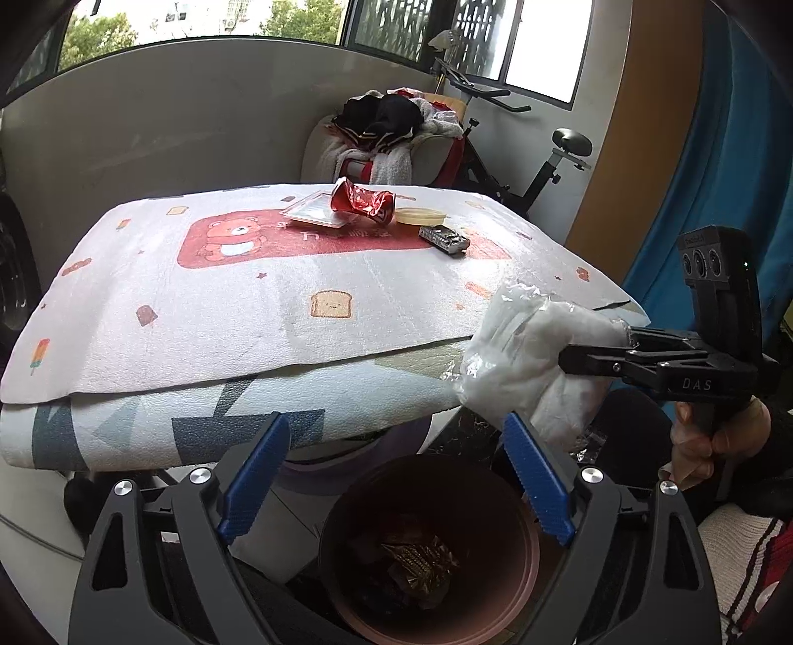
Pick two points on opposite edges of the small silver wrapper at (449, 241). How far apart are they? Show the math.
Real size ≈ 7.4 cm
Edge pixels: (423, 226), (465, 251)
Size in pixels = √((465 − 423)² + (251 − 226)²) = 49 px
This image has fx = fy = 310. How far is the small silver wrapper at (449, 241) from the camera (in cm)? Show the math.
Distance from the camera = focal length × real size / size in pixels = 310 × 7.4 / 49 = 46.8 cm
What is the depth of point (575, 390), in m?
0.170
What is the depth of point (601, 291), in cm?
45.3
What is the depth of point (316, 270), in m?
0.342
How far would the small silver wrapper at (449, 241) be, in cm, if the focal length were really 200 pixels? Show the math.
Distance from the camera = focal length × real size / size in pixels = 200 × 7.4 / 49 = 30.2 cm
